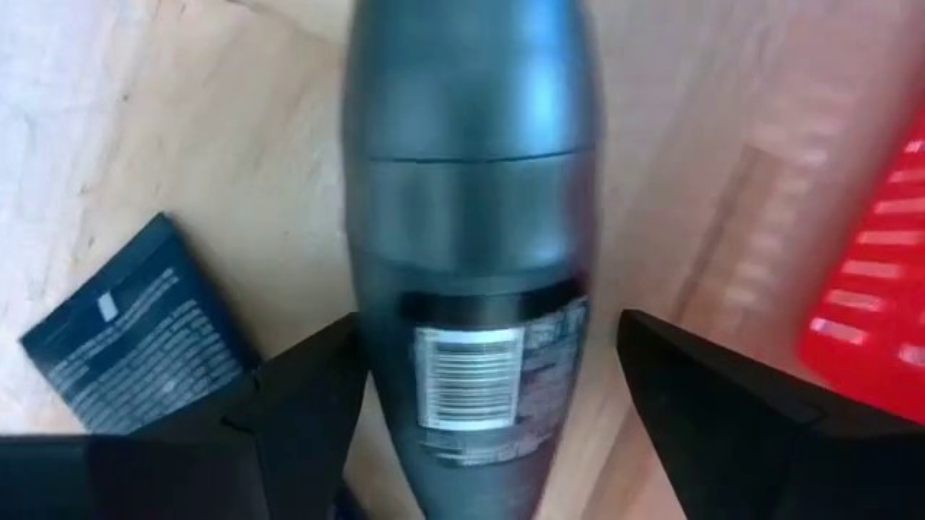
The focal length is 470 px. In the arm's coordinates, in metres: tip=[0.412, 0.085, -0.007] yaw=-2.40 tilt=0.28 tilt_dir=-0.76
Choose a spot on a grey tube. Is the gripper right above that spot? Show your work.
Grey tube: pixel (470, 247)
Going straight down, the gripper lands at: (504, 337)
Gap right in the picture: about -0.008 m
Gap up in the picture: about 0.022 m
Picture right, in the arm's axes = (cos(yaw), sin(yaw)) = (cos(-2.40), sin(-2.40)) = (-0.737, -0.675)
Picture up, in the arm's axes = (-sin(yaw), cos(yaw)) = (0.675, -0.737)
Move = gap right * picture right + gap up * picture up = -0.008 * (-0.737, -0.675) + 0.022 * (0.675, -0.737) = (0.021, -0.011) m
Goal = tip + move = (0.412, 0.085) + (0.021, -0.011) = (0.433, 0.074) m
Length of the move = sqrt(0.021^2 + (-0.011)^2) = 0.024 m
Lined up (within 0.02 m)? 0.024 >= 0.02, so no
